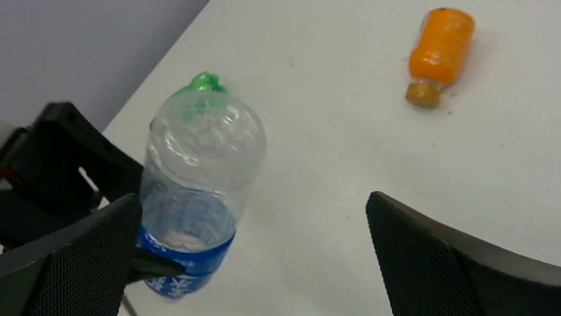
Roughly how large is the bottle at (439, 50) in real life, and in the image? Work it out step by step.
Actual span ≈ 12.3 cm
Opposite edges: (421, 105), (453, 9)
Apparent span = √((453 - 421)² + (105 - 9)²) = 101 px
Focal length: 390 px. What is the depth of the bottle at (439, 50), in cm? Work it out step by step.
Distance from the camera = focal length · actual span / apparent span = 390 · 12.3 / 101 = 47.5 cm
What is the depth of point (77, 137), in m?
0.27
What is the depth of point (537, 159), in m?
0.42
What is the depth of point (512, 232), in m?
0.40
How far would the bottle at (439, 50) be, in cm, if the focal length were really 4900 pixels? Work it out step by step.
Distance from the camera = focal length · actual span / apparent span = 4900 · 12.3 / 101 = 596.7 cm
